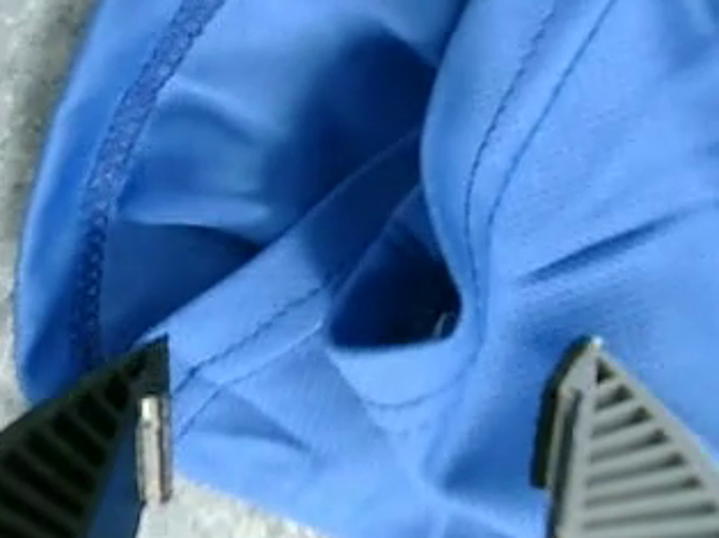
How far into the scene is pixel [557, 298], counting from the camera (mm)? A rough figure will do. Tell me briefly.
157 millimetres.

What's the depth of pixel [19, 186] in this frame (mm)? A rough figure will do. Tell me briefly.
Roughly 158 millimetres.

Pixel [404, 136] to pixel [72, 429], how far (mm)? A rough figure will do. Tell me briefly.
Straight line: 69 millimetres.

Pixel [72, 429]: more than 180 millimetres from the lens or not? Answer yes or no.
no

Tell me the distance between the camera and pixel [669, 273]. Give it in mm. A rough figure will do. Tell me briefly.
It's about 158 millimetres away.

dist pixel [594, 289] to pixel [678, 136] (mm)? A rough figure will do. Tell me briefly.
roughly 24 millimetres

